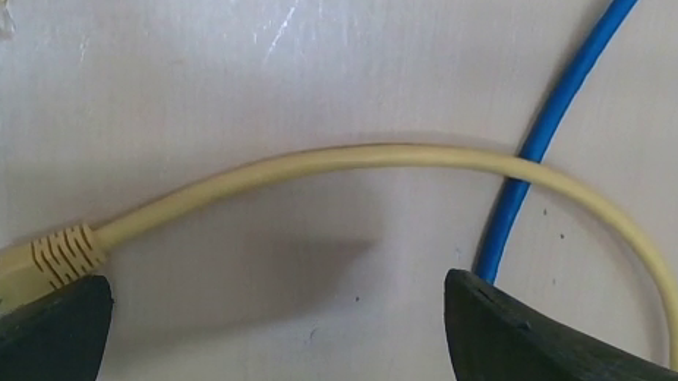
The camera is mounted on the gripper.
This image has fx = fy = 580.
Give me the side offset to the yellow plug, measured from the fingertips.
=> left 6.3 cm
